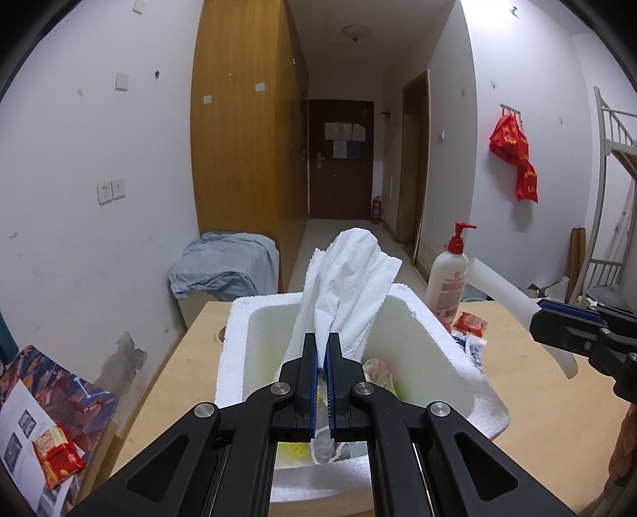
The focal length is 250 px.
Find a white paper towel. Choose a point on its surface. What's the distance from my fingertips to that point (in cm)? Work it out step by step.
Where the fingertips would meet: at (319, 340), depth ~ 13.1 cm
White paper towel: at (348, 278), depth ~ 15.1 cm
Ahead = object depth - fingertip depth = 15.1 - 13.1 = 2.0 cm
Right of the fingertips ~ 1.8 cm
Down from the fingertips ~ -3.3 cm
Total distance = sqrt(ahead**2 + right**2 + down**2) = sqrt(2.0**2 + 1.8**2 + (-3.3)**2) = 4.3 cm
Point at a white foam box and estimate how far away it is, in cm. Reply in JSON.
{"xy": [430, 368], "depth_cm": 17.5}
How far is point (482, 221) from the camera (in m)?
1.385
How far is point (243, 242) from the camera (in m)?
1.464
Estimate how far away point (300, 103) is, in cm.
234.0
